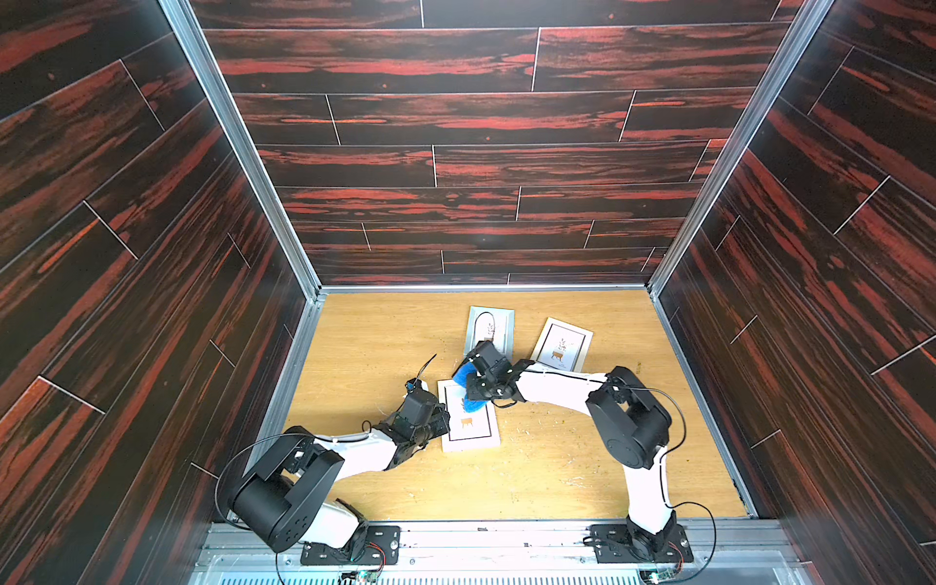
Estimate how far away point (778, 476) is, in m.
0.770
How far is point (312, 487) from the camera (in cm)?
44.5
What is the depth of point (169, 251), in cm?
66.8
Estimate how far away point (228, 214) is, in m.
0.835
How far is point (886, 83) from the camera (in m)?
0.564
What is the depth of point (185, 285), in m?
0.705
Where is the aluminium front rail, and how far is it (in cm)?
(451, 552), 75.1 cm
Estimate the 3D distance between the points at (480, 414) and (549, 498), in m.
0.250
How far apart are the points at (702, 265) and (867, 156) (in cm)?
44.1
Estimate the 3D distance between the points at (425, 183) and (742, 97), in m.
0.757
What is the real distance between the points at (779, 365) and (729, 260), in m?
0.292
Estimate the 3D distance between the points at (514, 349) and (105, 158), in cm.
92.5
